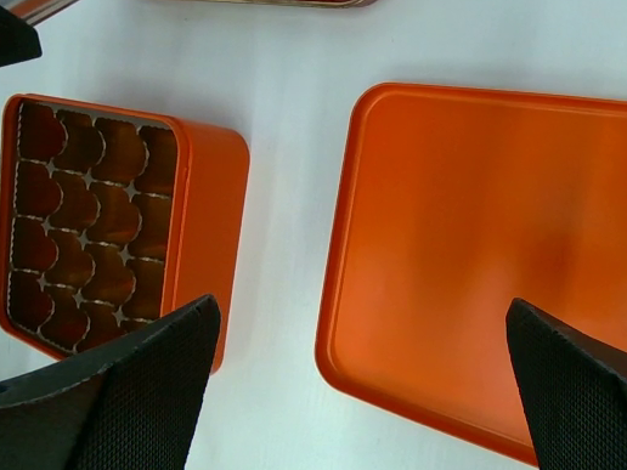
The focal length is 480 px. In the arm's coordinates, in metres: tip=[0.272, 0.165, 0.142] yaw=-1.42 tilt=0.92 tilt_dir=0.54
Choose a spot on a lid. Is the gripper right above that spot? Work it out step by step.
Lid: pixel (513, 252)
Spot straight below the gripper: (467, 275)
Error right in the picture ~ 0.024 m
Error up in the picture ~ 0.014 m
Picture right, in the arm's axes = (cos(yaw), sin(yaw)) = (cos(-1.42), sin(-1.42)) = (0.150, -0.989)
Picture up, in the arm's axes = (-sin(yaw), cos(yaw)) = (0.989, 0.150)
Move = error right * picture right + error up * picture up = 0.024 * (0.150, -0.989) + 0.014 * (0.989, 0.150) = (0.017, -0.022) m
Target = tip + move = (0.272, 0.165) + (0.017, -0.022) = (0.289, 0.143) m
Distance to move = sqrt(0.017**2 + (-0.022)**2) = 0.028 m
Lined up (within 0.02 m)? 0.028 >= 0.02, so no
